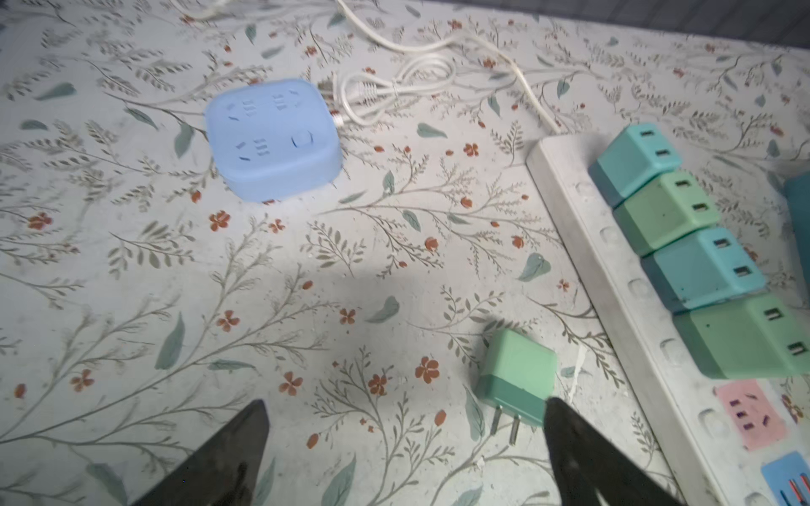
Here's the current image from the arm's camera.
**how far away is the mint-green two-port plug from the gripper's fingertips in x, y and z? use inches and camera axes x right, y down, z forward, measuring from the fingertips.**
[2.8, 1.0, 3.4]

**Please provide the x, y, z coordinates, in inches, of the white power strip in a frame centered at the closed fingertips of the gripper and aligned with the camera (x right, y down, z forward).**
[7.3, 2.7, 2.9]

